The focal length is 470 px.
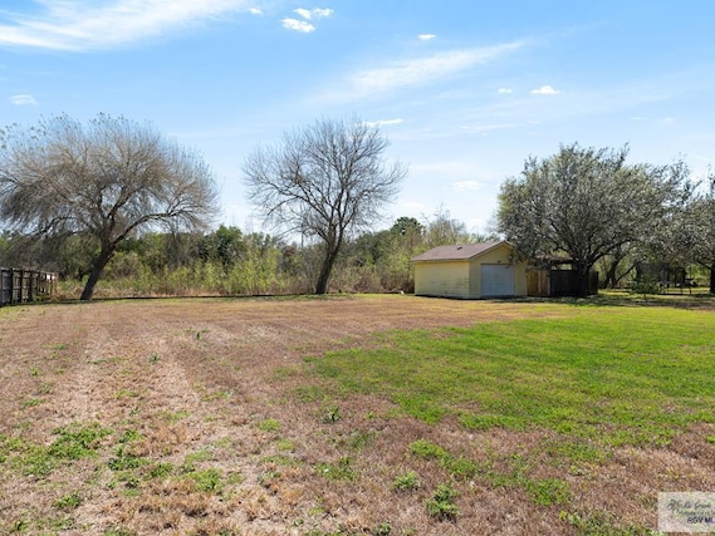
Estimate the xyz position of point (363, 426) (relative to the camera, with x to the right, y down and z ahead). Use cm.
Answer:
(6, 144, 427)

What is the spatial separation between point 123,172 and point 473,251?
57.4 ft

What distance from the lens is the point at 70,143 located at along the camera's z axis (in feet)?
69.3

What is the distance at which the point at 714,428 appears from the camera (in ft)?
13.4

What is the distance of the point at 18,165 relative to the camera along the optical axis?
798 inches

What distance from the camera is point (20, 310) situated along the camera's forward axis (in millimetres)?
15407

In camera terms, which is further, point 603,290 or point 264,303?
point 603,290

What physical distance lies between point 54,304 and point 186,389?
17136 mm

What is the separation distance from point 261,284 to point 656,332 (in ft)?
67.0

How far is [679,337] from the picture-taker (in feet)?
30.0

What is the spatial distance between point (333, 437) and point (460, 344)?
16.0 ft

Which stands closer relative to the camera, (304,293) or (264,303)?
(264,303)

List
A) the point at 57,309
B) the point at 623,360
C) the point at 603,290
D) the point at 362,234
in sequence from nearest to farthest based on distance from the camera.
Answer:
1. the point at 623,360
2. the point at 57,309
3. the point at 362,234
4. the point at 603,290

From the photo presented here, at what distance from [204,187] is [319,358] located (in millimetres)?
18880

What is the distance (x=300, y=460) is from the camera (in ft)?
11.8

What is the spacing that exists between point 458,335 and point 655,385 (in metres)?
4.38

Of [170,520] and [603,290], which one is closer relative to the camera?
[170,520]

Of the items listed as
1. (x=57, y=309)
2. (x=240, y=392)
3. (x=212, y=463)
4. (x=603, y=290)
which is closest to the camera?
(x=212, y=463)

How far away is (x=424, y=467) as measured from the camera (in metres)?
3.39

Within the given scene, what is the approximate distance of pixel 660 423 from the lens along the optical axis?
4231 millimetres

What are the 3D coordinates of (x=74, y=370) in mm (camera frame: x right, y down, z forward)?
(-3926, 1431, 6471)

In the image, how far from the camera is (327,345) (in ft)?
28.1

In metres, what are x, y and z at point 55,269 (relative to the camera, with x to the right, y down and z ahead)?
(-15.44, 0.07, 23.84)
